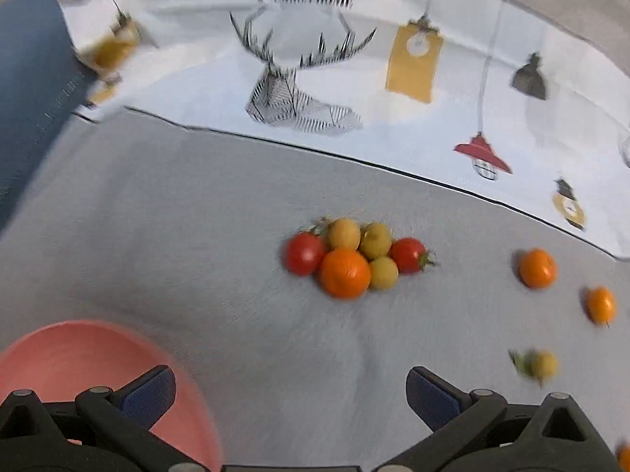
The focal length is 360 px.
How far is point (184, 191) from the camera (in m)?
0.299
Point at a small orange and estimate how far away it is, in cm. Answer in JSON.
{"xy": [343, 271], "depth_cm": 25.8}
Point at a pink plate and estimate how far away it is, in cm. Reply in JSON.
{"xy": [62, 359], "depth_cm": 21.5}
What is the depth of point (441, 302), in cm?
27.8
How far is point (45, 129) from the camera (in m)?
0.291
